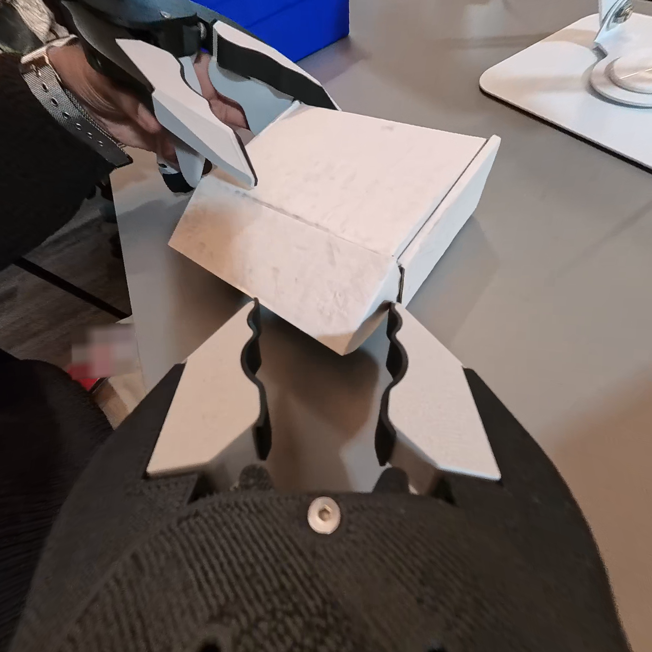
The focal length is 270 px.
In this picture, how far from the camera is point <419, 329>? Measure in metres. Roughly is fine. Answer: approx. 0.11 m
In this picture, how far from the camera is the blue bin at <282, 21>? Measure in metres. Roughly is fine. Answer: approx. 0.33 m
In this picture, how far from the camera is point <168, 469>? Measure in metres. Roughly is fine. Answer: approx. 0.06 m
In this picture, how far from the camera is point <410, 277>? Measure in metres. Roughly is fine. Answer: approx. 0.15 m
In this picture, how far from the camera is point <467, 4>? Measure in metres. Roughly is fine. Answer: approx. 0.35 m
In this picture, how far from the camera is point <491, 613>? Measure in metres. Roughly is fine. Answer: approx. 0.04 m
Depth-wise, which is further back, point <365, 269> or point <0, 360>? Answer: point <0, 360>
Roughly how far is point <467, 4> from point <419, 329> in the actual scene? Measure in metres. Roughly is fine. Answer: approx. 0.49 m
